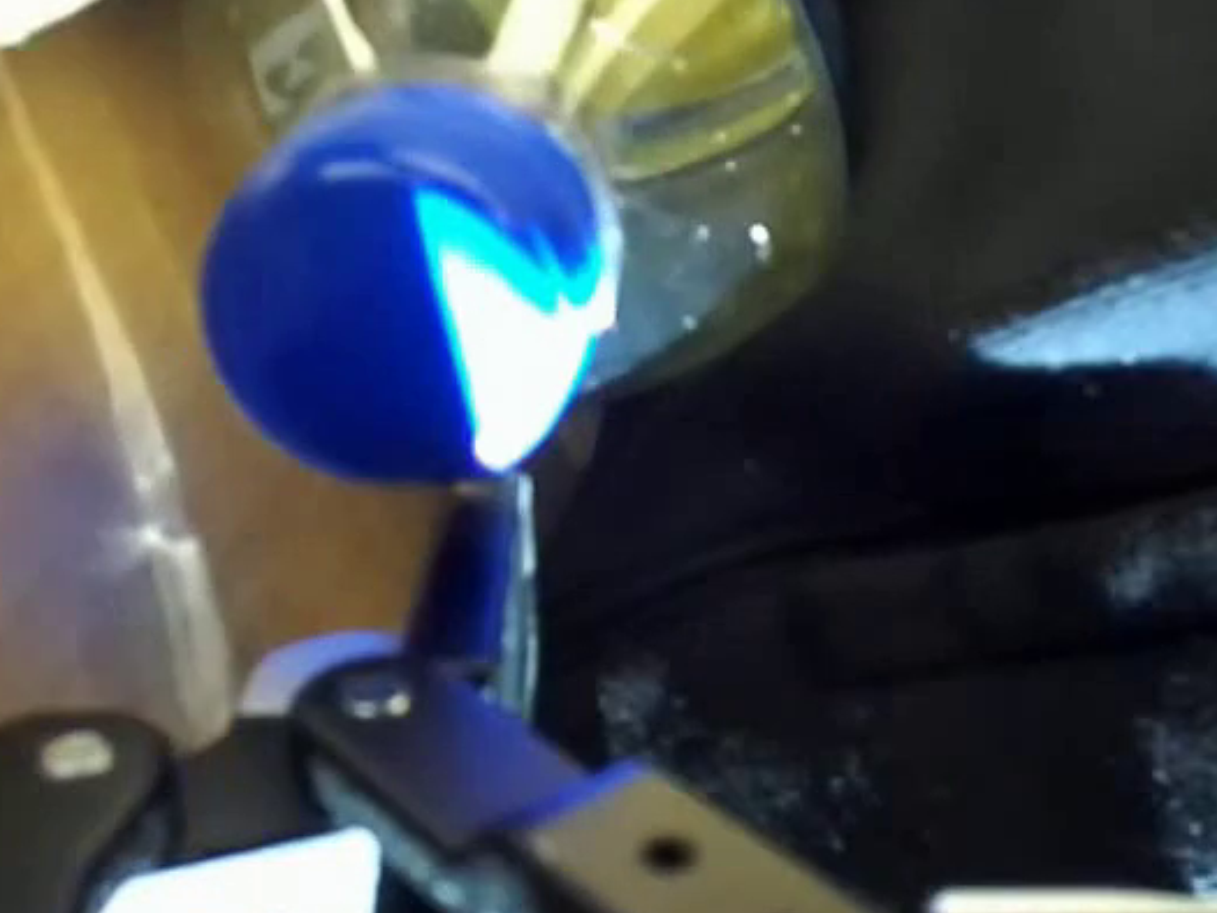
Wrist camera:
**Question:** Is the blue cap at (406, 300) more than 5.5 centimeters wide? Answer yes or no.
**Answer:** No

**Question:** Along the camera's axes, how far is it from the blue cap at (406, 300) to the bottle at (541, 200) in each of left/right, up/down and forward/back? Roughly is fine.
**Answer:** Right by 1 centimeter / up by 1 centimeter / forward by 0 centimeters

